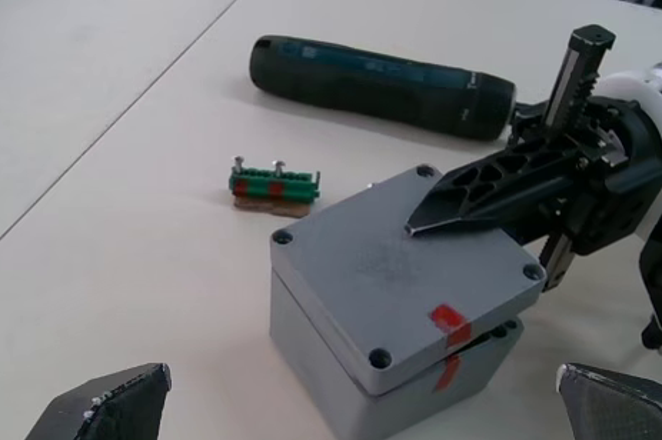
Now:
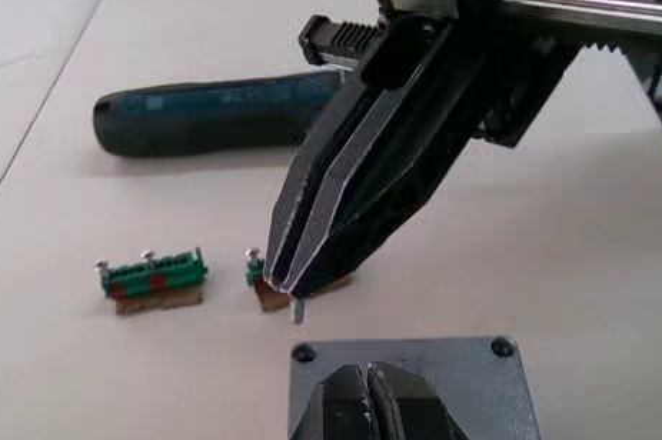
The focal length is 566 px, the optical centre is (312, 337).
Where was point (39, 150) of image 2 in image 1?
[193, 65]
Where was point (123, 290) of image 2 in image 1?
[246, 188]
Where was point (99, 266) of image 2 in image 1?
[236, 160]
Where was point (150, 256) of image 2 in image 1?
[280, 165]
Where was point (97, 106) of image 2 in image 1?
[259, 41]
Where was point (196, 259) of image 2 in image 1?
[314, 182]
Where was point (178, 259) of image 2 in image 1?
[299, 176]
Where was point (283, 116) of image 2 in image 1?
[413, 95]
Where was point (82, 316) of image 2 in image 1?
[204, 199]
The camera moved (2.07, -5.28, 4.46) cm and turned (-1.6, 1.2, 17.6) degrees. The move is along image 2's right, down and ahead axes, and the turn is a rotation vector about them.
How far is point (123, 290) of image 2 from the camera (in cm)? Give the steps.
Match in image 1: (246, 188)
Lens distortion: small
Corrected for the turn = (246, 188) rotated by (1.6, -1.2, -17.6) degrees = (189, 200)
Disparity in y = 200 - 290 = -90 px
Pixels from centre = 200 - 337 = -137 px
Depth = (focal length * move down - pixels from centre * move ahead) / disparity = (566 * (-5.28) - (-137) * 4.46) / (-90) = (-2988.48 - (-611.02)) / (-90) = -2377.46 / (-90) = 26.4 cm
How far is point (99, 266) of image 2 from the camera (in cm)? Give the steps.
Match in image 1: (236, 160)
Lens distortion: small
Corrected for the turn = (236, 160) rotated by (1.6, -1.2, -17.6) degrees = (170, 176)
Disparity in y = 176 - 266 = -90 px
Pixels from centre = 176 - 337 = -161 px
Depth = (focal length * move down - pixels from centre * move ahead) / disparity = (566 * (-5.28) - (-161) * 4.46) / (-90) = (-2988.48 - (-718.06)) / (-90) = -2270.42 / (-90) = 25.2 cm
